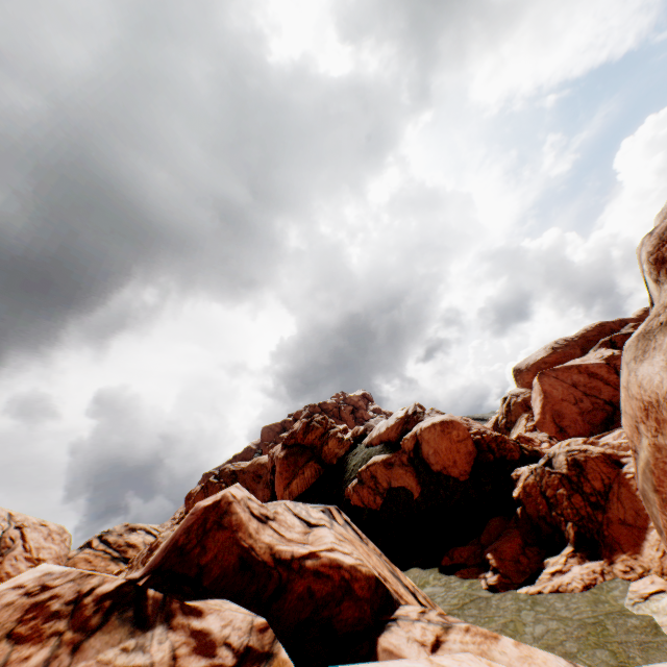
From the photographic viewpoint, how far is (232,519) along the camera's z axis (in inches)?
411

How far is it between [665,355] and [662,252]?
3797 millimetres

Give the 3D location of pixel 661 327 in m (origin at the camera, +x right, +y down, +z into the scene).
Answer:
(7.10, -0.12, 7.23)

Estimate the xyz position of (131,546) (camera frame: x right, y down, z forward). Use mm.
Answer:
(-41988, 44375, 69438)

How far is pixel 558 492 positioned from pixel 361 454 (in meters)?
21.9

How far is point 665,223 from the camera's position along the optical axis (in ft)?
30.7

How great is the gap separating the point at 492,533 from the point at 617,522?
7203 millimetres

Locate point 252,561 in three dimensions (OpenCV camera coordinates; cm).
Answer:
(-234, 659, 966)

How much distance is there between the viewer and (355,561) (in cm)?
1082

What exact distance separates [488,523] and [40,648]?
80.9ft

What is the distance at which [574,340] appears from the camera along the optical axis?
65.0m

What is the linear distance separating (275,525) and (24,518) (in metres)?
79.2

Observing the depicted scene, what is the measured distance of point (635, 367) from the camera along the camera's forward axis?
722cm

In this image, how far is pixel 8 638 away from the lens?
6250mm

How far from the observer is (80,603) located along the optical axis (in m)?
6.91

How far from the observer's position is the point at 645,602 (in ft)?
43.0

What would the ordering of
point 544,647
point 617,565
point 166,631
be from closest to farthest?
point 166,631, point 544,647, point 617,565

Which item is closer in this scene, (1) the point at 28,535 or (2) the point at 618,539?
(2) the point at 618,539

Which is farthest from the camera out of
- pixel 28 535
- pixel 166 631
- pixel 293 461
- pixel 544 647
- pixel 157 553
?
pixel 28 535

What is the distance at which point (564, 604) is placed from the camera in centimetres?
1457

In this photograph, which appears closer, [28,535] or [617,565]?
[617,565]

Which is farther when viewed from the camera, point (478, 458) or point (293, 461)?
point (293, 461)

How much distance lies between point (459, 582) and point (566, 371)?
152 feet
